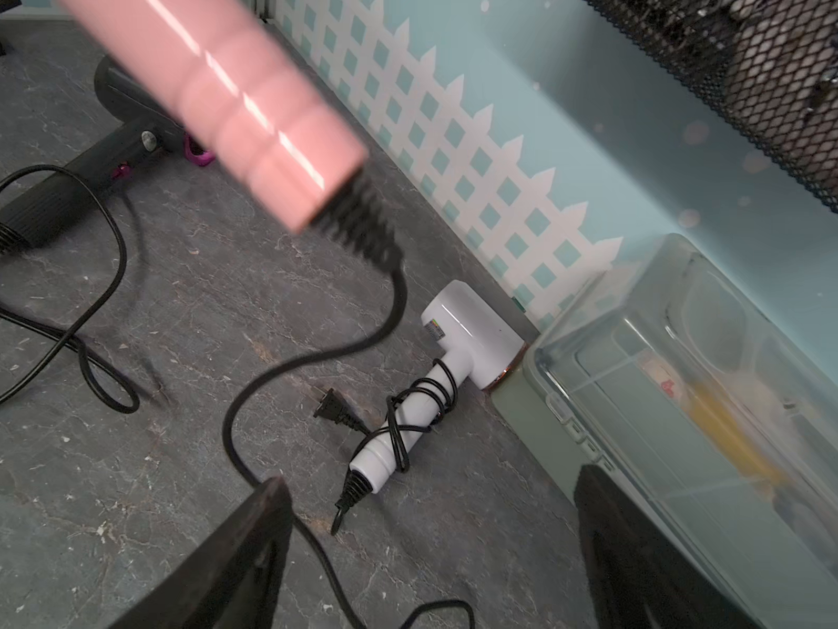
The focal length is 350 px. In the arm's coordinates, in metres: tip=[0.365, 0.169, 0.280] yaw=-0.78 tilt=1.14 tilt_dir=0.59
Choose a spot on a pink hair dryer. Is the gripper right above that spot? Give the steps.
Pink hair dryer: pixel (194, 47)
Spot straight below the gripper: (296, 553)
Offset right in the image ≈ -0.083 m
Offset up in the image ≈ 0.082 m
Image right, in the arm's axes = (cos(yaw), sin(yaw)) = (cos(-0.78), sin(-0.78)) = (0.711, -0.703)
Image up, in the arm's axes = (-sin(yaw), cos(yaw)) = (0.703, 0.711)
Move = offset right × image right + offset up × image up = -0.083 × (0.711, -0.703) + 0.082 × (0.703, 0.711) = (-0.001, 0.117) m
Target = tip + move = (0.365, 0.169) + (-0.001, 0.117) = (0.364, 0.286) m
Distance to move = √((-0.001)² + 0.117²) = 0.117 m
Lined up (within 0.02 m)? 0.117 ≥ 0.02, so no
